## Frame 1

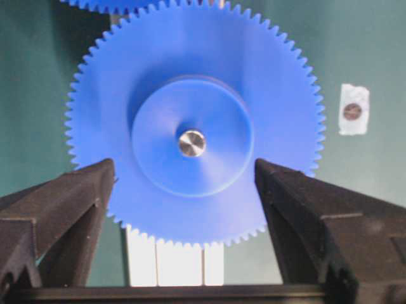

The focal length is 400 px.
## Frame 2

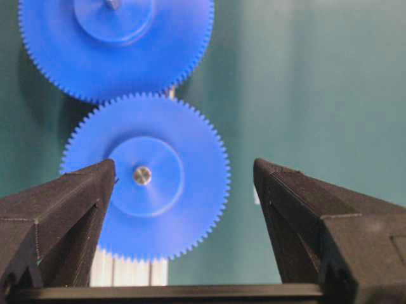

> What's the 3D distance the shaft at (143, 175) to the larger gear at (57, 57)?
About 11.9 cm.
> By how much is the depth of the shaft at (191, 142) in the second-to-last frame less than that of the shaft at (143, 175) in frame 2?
9.8 cm.
